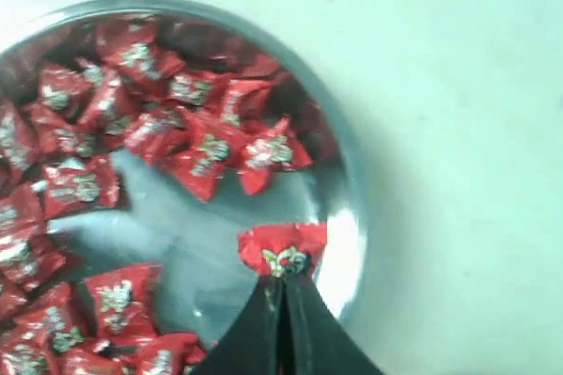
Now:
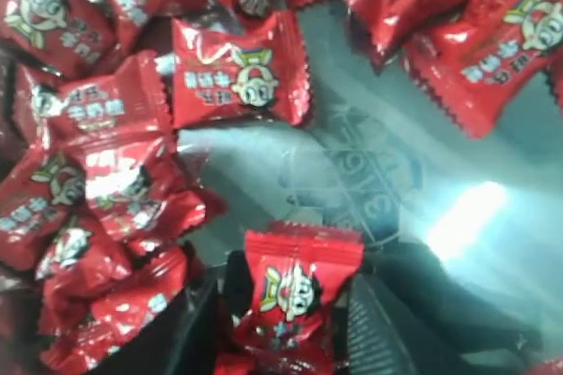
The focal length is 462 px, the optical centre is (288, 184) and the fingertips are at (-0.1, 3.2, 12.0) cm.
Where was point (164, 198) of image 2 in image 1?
[40, 256]
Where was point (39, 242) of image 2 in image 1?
out of view
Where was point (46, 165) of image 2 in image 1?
out of view
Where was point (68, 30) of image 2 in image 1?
out of view
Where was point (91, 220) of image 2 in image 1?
[0, 274]
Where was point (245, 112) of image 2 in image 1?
[84, 205]
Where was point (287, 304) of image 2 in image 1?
[115, 305]
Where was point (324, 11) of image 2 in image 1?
[125, 151]
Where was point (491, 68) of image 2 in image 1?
[200, 169]
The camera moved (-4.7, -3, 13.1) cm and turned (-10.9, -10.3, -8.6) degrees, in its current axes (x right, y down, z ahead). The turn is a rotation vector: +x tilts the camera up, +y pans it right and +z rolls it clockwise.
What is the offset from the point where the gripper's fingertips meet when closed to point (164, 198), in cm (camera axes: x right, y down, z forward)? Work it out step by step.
Match in image 1: (40, 256)
Lens distortion: small
Corrected for the turn = (40, 256) rotated by (10.9, 10.3, 8.6) degrees = (138, 137)
Disparity in y = 137 - 198 = -61 px
Pixels from centre = 137 - 184 = -47 px
Depth = (focal length × move down - pixels from centre × move ahead) / disparity = (462 × (-3) - (-47) × 13.1) / (-61) = (-1386 - (-615.7)) / (-61) = -770.3 / (-61) = 12.6 cm
Right of the camera = (x - centre x) × depth / focal length = (164 - 288) × 12.6 / 462 = -3.4 cm
Down from the camera = (y - centre y) × depth / focal length = (198 - 184) × 12.6 / 462 = 0.4 cm
Offset = (right, down, depth) - fingertips = (-3.4, 0.4, 12.6) - (-0.1, 3.2, 12.0) = (-3.3, -2.8, 0.6) cm
Between the fingers? no
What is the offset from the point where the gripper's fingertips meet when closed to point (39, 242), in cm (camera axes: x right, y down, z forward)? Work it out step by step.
Match in image 1: out of view, so can't triangulate
Estimated depth ≈ 12.6 cm
Right of the camera = (x - centre x) × depth / focal length = (39 - 288) × 12.6 / 462 = -6.8 cm
Down from the camera = (y - centre y) × depth / focal length = (242 - 184) × 12.6 / 462 = 1.6 cm
Offset = (right, down, depth) - fingertips = (-6.8, 1.6, 12.6) - (-0.1, 3.2, 12.0) = (-6.7, -1.6, 0.6) cm
Between the fingers? no
